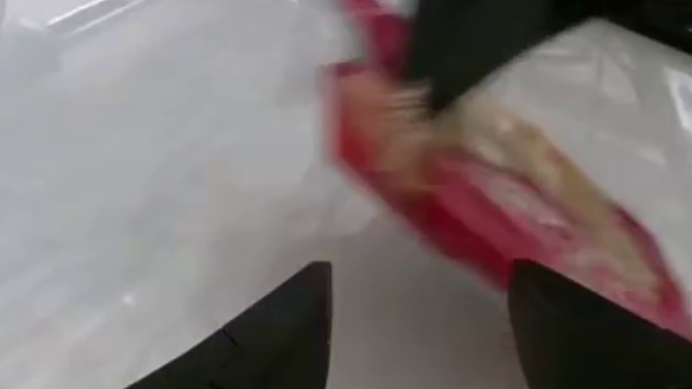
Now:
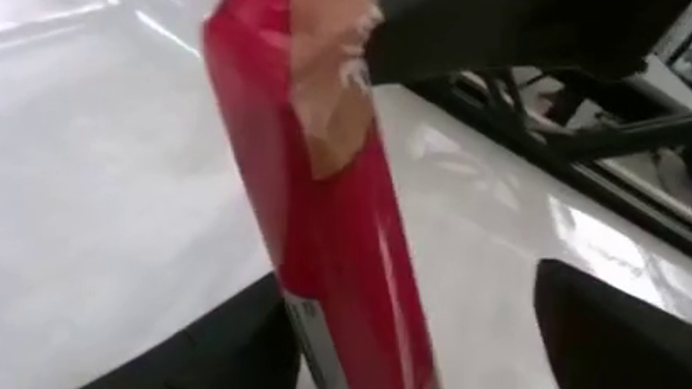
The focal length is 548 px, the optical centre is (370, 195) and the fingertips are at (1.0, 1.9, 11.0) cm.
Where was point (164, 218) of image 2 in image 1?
[277, 146]
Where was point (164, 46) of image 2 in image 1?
out of view
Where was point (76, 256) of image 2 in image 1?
[206, 185]
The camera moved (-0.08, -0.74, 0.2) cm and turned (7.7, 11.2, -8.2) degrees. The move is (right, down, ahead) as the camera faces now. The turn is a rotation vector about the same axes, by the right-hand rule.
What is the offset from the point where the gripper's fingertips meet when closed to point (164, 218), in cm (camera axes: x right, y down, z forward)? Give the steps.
Match in image 1: (277, 146)
Lens distortion: small
Corrected for the turn = (277, 146) rotated by (-7.7, -11.2, 8.2) degrees = (166, 198)
Disparity in y = 198 − 218 = -20 px
Pixels from centre = 198 − 195 = 3 px
Depth = (focal length × move down − pixels from centre × move ahead) / disparity = (548 × (-0.74) − 3 × 0.2) / (-20) = (-405.52 − 0.6) / (-20) = -406.12 / (-20) = 20.3 cm
Right of the camera = (x − centre x) × depth / focal length = (164 − 370) × 20.3 / 548 = -7.6 cm
Down from the camera = (y − centre y) × depth / focal length = (218 − 195) × 20.3 / 548 = 0.9 cm
From the fingertips = (right, down, depth) − fingertips = (-7.6, 0.9, 20.3) − (1.0, 1.9, 11.0) = (-8.6, -1.0, 9.3) cm
Would closing now pinch that exact spot? no
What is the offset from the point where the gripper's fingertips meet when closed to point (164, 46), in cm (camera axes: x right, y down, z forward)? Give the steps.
Match in image 1: out of view, so can't triangulate
Depth by eye ≈ 31.9 cm
Right of the camera ≈ -12.1 cm
Down from the camera ≈ -8.8 cm
From the fingertips = (right, down, depth) − fingertips = (-12.1, -8.8, 31.9) − (1.0, 1.9, 11.0) = (-13.1, -10.7, 20.9) cm
Would closing now pinch that exact spot? no
